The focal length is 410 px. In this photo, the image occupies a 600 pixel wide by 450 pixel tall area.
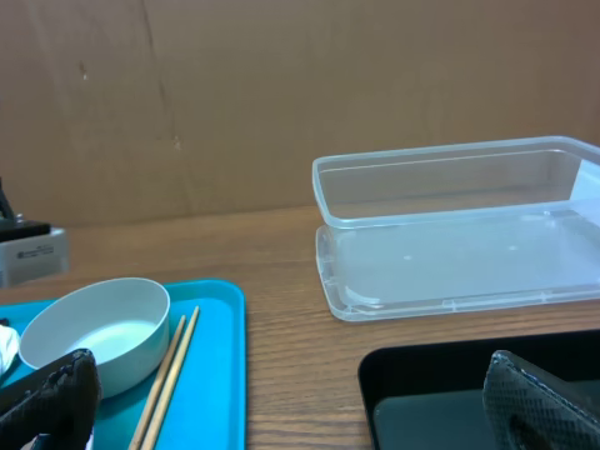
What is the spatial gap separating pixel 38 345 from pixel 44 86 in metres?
0.384

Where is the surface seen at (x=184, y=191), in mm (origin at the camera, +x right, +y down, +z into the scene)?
(-181, -52, 631)

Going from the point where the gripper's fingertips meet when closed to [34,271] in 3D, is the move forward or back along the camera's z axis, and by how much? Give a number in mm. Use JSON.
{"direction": "forward", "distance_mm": 124}

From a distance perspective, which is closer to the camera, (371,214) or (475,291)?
(475,291)

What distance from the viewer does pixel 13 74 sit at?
21.15 inches

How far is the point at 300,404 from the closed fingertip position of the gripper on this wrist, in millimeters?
237

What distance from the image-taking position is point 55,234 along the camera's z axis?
23.2cm

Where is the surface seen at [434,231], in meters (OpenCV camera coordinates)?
(0.120, 0.006, 0.364)

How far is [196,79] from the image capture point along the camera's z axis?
555 millimetres

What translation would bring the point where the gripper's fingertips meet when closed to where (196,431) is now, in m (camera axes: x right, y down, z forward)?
(-0.072, 0.114, 0.194)

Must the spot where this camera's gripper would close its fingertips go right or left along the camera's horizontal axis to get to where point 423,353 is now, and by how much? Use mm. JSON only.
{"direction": "right", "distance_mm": 92}

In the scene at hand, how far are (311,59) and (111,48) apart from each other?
26.8 centimetres

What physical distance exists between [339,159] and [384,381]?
0.269 m

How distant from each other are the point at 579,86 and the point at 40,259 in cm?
69.7

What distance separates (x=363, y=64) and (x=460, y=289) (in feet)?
1.093

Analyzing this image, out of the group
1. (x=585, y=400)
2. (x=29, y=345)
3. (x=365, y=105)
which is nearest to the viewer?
(x=585, y=400)

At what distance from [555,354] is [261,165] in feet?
1.454

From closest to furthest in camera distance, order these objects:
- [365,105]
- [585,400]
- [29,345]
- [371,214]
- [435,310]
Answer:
[585,400]
[29,345]
[435,310]
[371,214]
[365,105]

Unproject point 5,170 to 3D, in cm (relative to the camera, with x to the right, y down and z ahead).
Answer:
(-44.7, -8.3, 60.0)

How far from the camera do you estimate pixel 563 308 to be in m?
0.385

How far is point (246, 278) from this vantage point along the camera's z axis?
475mm

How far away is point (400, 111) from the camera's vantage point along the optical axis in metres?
0.594

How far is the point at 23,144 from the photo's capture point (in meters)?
0.583

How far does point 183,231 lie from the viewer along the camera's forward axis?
1.976 ft

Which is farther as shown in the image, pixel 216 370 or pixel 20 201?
pixel 20 201

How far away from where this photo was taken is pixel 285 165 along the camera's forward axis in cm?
62.1
